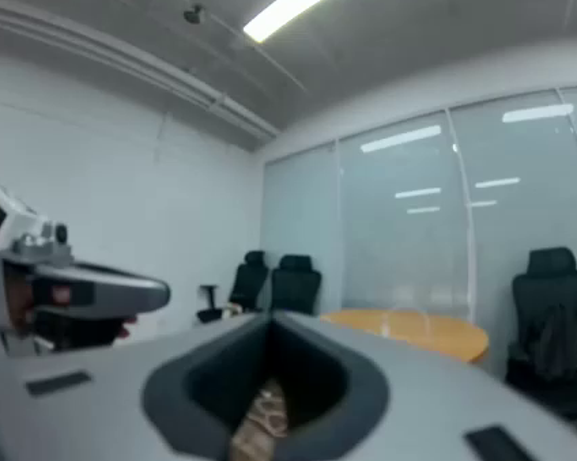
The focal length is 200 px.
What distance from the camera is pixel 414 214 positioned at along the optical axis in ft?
5.009

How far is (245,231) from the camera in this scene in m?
2.661

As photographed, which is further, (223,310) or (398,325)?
(223,310)

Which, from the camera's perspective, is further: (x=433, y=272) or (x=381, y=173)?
(x=381, y=173)

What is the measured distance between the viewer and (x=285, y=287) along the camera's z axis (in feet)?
6.584

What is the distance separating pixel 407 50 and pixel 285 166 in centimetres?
191.5

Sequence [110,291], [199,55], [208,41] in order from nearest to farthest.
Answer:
[110,291] → [208,41] → [199,55]

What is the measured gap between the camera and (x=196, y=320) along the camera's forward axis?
2.094 meters

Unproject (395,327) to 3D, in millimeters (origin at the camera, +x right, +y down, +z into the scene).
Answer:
(628, 568, 1095)

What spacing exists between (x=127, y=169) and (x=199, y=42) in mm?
1629

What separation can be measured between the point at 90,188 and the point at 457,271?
3081mm

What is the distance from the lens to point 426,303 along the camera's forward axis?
4.577ft

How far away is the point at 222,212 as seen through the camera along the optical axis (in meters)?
2.408

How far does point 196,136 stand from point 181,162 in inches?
16.31

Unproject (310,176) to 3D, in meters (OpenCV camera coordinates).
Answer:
(0.253, -0.598, 2.208)

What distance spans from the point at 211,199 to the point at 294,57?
7.109 ft

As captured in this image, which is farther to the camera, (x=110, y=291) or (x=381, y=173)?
(x=381, y=173)

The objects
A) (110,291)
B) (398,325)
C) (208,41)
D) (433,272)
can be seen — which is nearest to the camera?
(110,291)

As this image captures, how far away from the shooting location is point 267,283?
7.440ft

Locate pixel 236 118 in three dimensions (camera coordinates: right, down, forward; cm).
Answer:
(-61.1, -132.9, 218.2)

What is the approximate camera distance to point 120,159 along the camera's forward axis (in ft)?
5.071

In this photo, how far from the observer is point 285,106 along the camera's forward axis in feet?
8.498

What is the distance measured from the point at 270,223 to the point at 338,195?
932 millimetres
